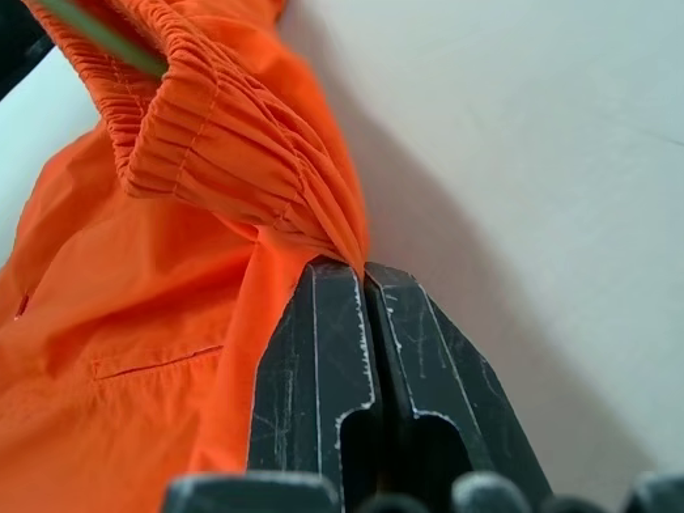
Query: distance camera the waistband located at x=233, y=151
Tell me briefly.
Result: About 8.6 cm.
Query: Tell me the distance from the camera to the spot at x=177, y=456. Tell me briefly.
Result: 14.8 cm.
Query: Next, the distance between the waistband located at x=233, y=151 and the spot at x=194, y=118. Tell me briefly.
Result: It's about 0.8 cm.
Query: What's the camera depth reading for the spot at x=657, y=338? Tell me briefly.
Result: 10.8 cm or so.
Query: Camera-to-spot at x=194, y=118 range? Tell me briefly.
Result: Roughly 8.4 cm.
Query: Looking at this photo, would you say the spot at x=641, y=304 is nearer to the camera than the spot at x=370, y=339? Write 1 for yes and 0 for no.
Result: 0
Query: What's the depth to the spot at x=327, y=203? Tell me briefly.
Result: About 8.7 cm from the camera.
